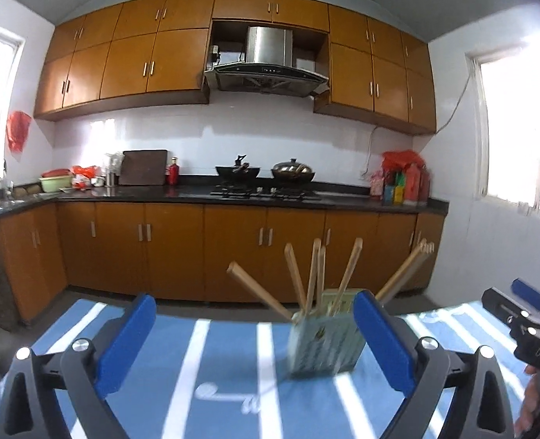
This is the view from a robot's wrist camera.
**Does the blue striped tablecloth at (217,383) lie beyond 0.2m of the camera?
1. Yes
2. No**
1

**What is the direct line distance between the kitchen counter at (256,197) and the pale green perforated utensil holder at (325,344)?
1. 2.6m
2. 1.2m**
2

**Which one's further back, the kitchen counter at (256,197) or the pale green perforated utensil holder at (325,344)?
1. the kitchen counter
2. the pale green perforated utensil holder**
1

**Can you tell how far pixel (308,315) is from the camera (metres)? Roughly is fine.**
0.3m.

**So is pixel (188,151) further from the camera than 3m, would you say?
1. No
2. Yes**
1

